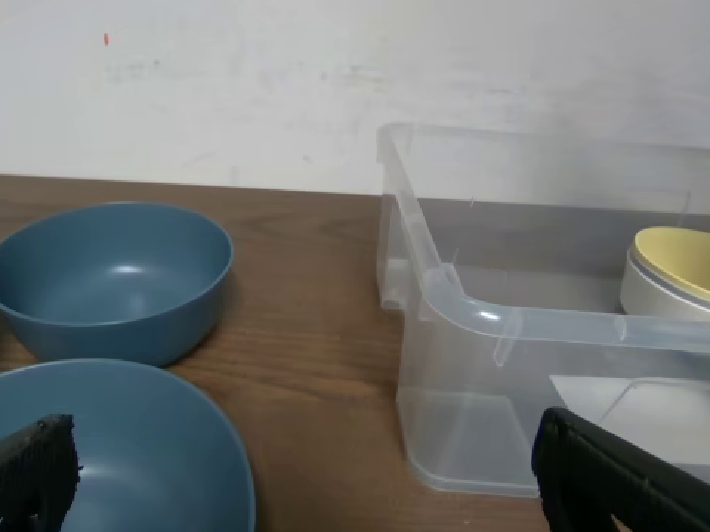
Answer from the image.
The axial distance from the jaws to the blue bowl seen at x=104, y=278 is 285 millimeters.
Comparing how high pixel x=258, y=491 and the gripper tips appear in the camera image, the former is lower.
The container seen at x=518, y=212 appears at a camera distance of 441 millimeters.
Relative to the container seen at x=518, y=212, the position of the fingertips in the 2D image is lower.
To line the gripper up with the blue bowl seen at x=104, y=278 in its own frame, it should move 161 millimeters to the left and 113 millimeters down.
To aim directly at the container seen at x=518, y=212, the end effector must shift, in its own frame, down.
